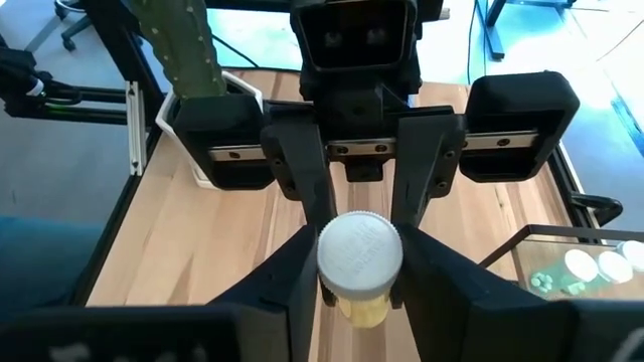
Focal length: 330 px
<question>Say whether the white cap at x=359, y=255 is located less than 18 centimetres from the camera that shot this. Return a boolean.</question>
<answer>true</answer>
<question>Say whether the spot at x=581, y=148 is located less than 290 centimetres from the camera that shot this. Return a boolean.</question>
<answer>true</answer>
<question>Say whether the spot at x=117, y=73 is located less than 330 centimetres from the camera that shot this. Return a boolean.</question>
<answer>true</answer>
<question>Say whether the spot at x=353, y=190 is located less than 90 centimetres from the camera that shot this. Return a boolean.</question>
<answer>true</answer>
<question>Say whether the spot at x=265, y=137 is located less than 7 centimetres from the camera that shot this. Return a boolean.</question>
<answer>false</answer>
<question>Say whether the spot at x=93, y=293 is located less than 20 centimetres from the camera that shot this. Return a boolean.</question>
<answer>false</answer>
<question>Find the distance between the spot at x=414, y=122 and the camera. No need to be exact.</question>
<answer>15 centimetres</answer>
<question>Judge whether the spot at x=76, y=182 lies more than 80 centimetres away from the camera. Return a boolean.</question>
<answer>true</answer>
